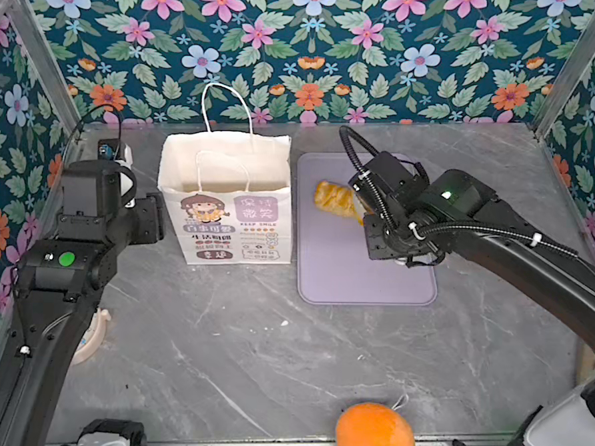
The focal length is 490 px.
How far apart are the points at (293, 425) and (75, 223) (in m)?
0.52
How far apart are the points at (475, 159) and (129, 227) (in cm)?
85.2
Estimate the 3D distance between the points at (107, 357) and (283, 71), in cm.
70.4
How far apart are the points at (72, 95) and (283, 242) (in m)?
0.68
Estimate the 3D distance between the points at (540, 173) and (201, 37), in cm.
83.8
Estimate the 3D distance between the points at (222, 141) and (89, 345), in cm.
42.9
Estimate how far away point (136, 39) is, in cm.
107.7
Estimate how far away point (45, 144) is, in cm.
115.8
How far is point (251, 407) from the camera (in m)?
0.83
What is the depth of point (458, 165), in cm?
115.9
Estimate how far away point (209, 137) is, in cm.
84.9
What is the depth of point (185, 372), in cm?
86.7
